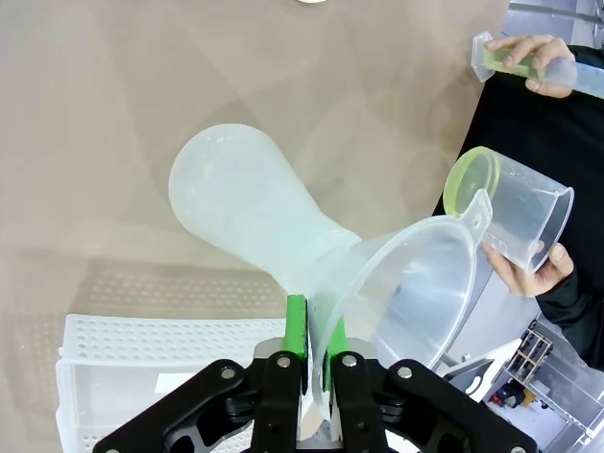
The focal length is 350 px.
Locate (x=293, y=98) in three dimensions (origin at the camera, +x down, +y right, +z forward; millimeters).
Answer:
(-117, -8, 302)

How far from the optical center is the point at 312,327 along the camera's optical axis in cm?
12.7

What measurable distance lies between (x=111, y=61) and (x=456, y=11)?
15.60 inches

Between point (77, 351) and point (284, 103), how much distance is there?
276 millimetres

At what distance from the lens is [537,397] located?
488.0 cm

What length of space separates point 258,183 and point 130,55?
0.143m

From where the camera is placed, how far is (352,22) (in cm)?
29.6

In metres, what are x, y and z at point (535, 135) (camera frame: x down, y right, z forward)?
(-0.133, 0.338, 0.413)

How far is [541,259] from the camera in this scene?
0.977 feet

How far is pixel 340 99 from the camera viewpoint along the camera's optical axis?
32.7cm

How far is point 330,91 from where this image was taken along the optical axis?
31.8cm

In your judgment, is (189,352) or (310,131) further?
(310,131)

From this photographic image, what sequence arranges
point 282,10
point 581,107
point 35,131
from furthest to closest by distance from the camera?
1. point 581,107
2. point 282,10
3. point 35,131

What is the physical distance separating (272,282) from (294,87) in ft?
0.679

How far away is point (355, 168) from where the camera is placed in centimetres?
37.4

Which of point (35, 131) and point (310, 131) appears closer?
point (35, 131)

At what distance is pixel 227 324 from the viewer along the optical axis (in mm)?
356
